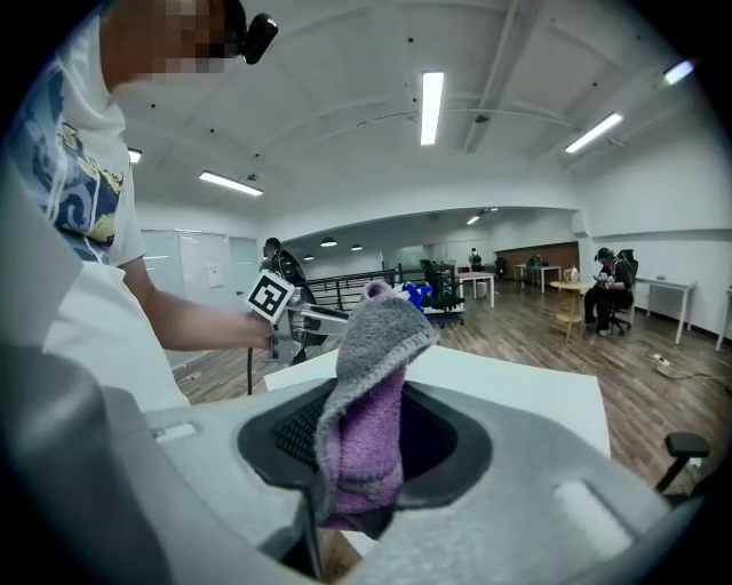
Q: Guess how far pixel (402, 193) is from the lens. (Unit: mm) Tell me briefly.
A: Pixel (402, 193) has a depth from the camera of 3123 millimetres.
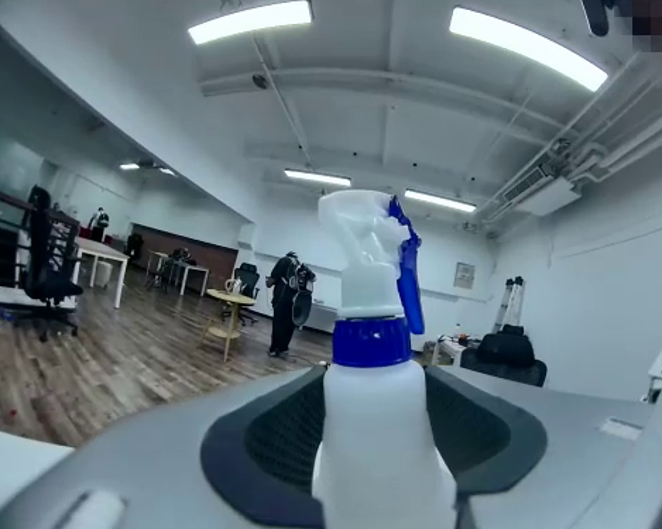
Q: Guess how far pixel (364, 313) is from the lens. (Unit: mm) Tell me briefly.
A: Pixel (364, 313) has a depth from the camera of 78 millimetres.
